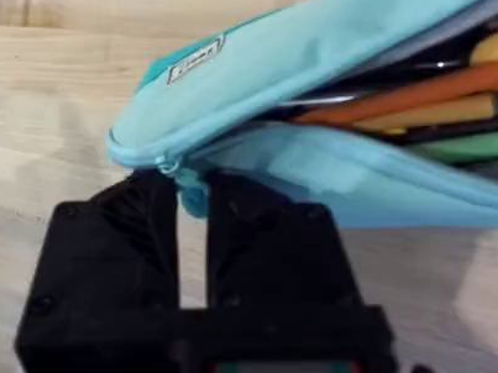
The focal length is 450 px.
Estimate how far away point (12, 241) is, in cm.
34.3
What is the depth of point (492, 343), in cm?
21.3
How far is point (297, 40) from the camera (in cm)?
19.6
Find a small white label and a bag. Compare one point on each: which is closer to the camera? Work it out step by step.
Small white label: pixel (209, 51), depth ≈ 22.5 cm
Bag: pixel (396, 12), depth ≈ 18.1 cm
Depths: 18.1 < 22.5
Closer to the camera: bag
